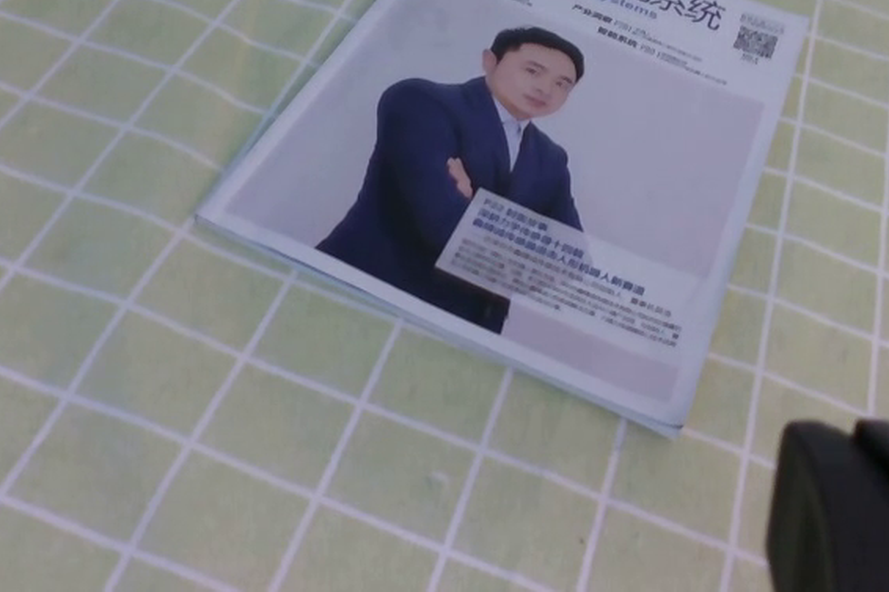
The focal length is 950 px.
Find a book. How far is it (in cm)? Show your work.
Pixel: (520, 159)
Opposite edges: (334, 53), (743, 230)
Span in pixels = √((743 − 334)² + (230 − 53)²) = 446 px
Physical span ≈ 21.0 cm
Distance from the camera = focal length × physical span ÷ span in pixels = 950 × 21.0 ÷ 446 = 44.7 cm
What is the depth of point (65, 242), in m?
0.373
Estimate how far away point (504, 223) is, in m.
0.415
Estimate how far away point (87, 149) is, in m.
0.401
